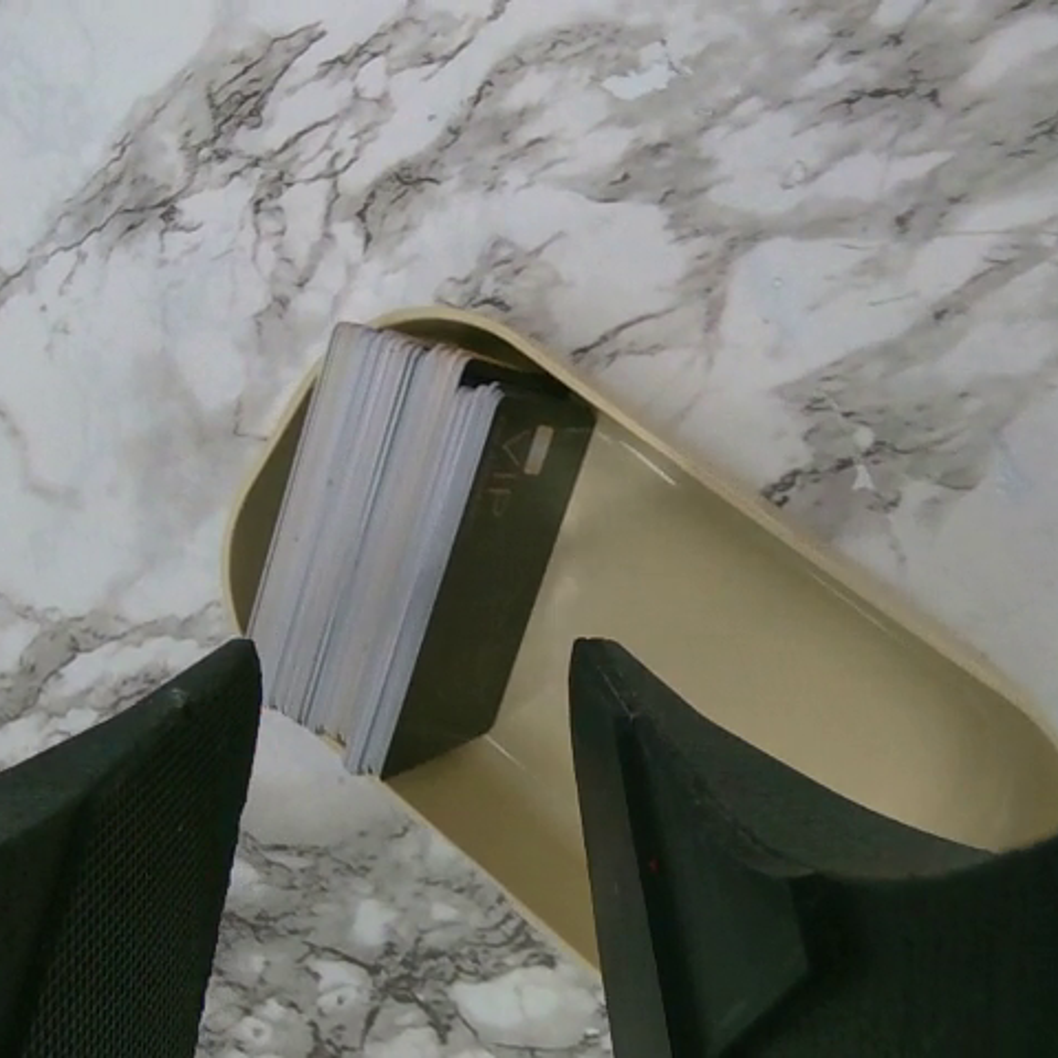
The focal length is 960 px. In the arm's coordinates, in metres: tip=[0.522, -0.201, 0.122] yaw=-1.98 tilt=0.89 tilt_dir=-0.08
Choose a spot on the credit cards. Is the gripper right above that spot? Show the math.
Credit cards: at (378, 552)
Spot straight below the gripper: (568, 596)
Offset right in the image: about -0.027 m
Offset up in the image: about 0.014 m
Image right, in the arm's axes = (cos(yaw), sin(yaw)) = (cos(-1.98), sin(-1.98)) = (-0.398, -0.917)
Image up, in the arm's axes = (-sin(yaw), cos(yaw)) = (0.917, -0.398)
Move = offset right * image right + offset up * image up = -0.027 * (-0.398, -0.917) + 0.014 * (0.917, -0.398) = (0.024, 0.019) m
Goal = tip + move = (0.522, -0.201) + (0.024, 0.019) = (0.546, -0.182) m
Length of the move = sqrt(0.024^2 + 0.019^2) = 0.031 m
Lined up (within 0.02 m)? 0.031 >= 0.02, so no
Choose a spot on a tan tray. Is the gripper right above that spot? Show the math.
Tan tray: at (774, 640)
Spot straight below the gripper: (568, 596)
Offset right in the image: about 0.049 m
Offset up in the image: about -0.008 m
Image right, in the arm's axes = (cos(yaw), sin(yaw)) = (cos(-1.98), sin(-1.98)) = (-0.398, -0.917)
Image up, in the arm's axes = (-sin(yaw), cos(yaw)) = (0.917, -0.398)
Move = offset right * image right + offset up * image up = 0.049 * (-0.398, -0.917) + (-0.008) * (0.917, -0.398) = (-0.027, -0.042) m
Goal = tip + move = (0.522, -0.201) + (-0.027, -0.042) = (0.495, -0.243) m
Length of the move = sqrt((-0.027)^2 + (-0.042)^2) = 0.050 m
Lined up (within 0.02 m)? 0.050 >= 0.02, so no
